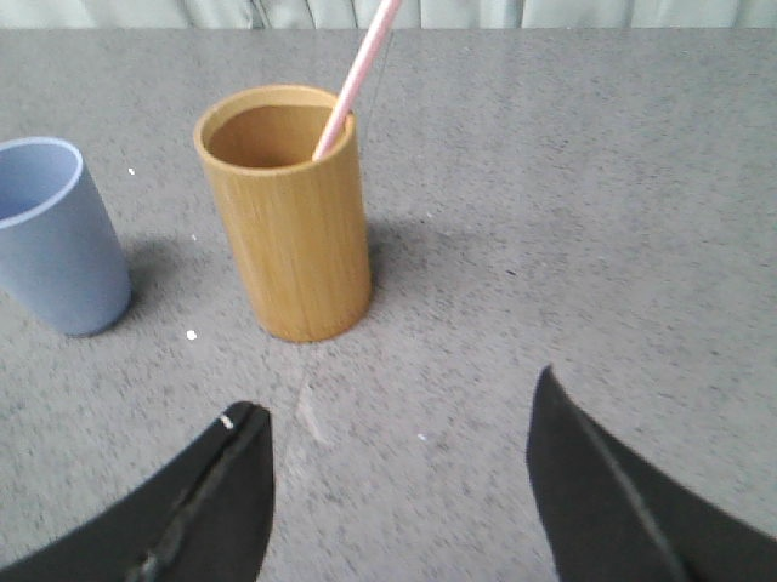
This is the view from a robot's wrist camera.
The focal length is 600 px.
Operator: Relative to the blue cup, is a leftward gripper move in the camera view a move away from or toward it?
Robot: Toward
Operator: To grab the blue cup, should the gripper head right or left in the camera's view?
Robot: Left
